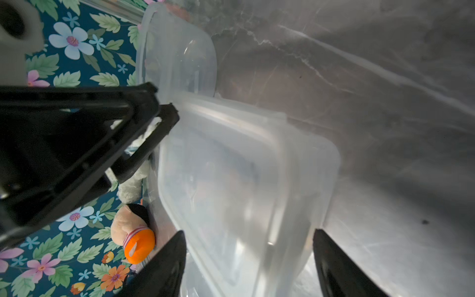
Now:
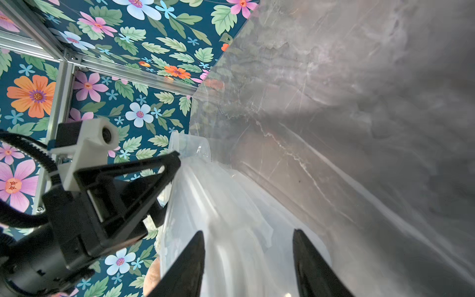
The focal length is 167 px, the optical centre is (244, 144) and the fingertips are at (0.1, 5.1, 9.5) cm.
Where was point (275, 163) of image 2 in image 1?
[272, 69]
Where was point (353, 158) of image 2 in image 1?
[359, 38]
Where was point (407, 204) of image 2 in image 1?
[403, 61]
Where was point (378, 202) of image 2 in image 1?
[378, 68]
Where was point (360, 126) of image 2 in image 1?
[369, 5]
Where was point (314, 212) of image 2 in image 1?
[314, 99]
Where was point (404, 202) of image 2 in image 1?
[401, 60]
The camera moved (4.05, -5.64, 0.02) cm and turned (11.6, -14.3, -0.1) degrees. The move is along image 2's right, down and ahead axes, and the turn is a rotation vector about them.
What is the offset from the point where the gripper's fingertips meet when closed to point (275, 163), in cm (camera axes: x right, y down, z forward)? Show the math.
In image 1: (272, 69)
Lens distortion: small, but non-square pixels can throw off triangulation
Depth ≈ 17.2 cm
Right of the camera ≈ 3.2 cm
Down from the camera ≈ 1.8 cm
From the fingertips = (right, down, depth) − fingertips = (3.2, 1.8, 17.2) − (0.1, 5.1, 9.5) = (3.1, -3.3, 7.7) cm
If I closed now, would that point be between the fingertips? no
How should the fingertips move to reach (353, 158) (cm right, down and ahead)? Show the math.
In image 1: (359, 38)
Lens distortion: small, but non-square pixels can throw off triangulation
Depth ≈ 10.7 cm
Right of the camera = (x − centre x) × depth / focal length = (353 − 244) × 10.7 / 167 = 7.0 cm
Down from the camera = (y − centre y) × depth / focal length = (158 − 144) × 10.7 / 167 = 0.9 cm
From the fingertips = (right, down, depth) − fingertips = (7.0, 0.9, 10.7) − (0.1, 5.1, 9.5) = (6.9, -4.2, 1.2) cm
If I closed now, would that point be between the fingertips? no
